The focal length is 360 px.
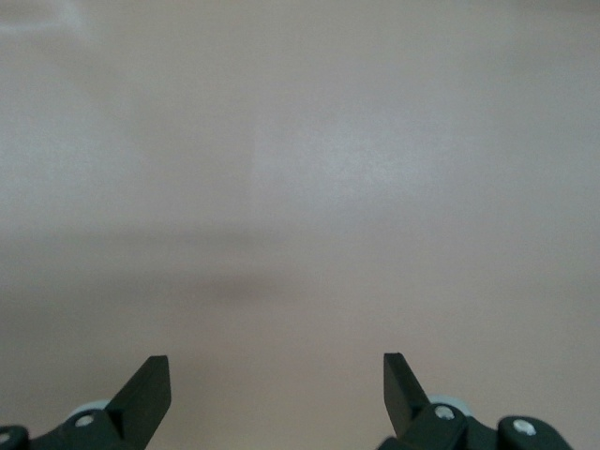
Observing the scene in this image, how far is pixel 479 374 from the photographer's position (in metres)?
0.664

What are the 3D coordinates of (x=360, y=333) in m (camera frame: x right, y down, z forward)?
(0.105, 0.193, 0.654)

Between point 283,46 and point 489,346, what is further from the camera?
point 489,346

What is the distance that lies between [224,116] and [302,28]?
0.196 meters

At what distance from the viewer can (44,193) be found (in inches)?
24.57

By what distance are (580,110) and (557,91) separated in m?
0.053

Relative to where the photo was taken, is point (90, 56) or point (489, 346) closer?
point (90, 56)

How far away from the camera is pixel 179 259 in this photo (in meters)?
0.638

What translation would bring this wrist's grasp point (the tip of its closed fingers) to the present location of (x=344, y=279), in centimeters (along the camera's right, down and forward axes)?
(8.5, 3.5, 48.0)

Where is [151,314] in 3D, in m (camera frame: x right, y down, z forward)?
(-0.270, 0.158, 0.646)

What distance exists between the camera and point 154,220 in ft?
2.069

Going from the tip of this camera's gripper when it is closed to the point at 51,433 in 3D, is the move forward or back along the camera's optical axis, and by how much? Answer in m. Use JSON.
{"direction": "back", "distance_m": 0.060}

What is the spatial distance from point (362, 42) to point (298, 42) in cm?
10.7

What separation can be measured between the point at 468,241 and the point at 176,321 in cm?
53.8

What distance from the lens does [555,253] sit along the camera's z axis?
64.3cm

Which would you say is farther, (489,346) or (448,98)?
(489,346)

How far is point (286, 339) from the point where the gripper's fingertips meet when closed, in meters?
0.511

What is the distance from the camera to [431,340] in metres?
0.657

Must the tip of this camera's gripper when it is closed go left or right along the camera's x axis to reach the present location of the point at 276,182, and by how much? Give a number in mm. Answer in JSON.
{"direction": "left", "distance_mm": 34}

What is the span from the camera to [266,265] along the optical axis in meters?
0.640

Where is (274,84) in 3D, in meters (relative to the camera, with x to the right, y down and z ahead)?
(-0.047, -0.239, 0.611)

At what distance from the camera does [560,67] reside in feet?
2.006

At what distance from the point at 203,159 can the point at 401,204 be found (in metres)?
0.351

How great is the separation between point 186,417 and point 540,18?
0.935 meters

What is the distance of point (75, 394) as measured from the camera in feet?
2.154
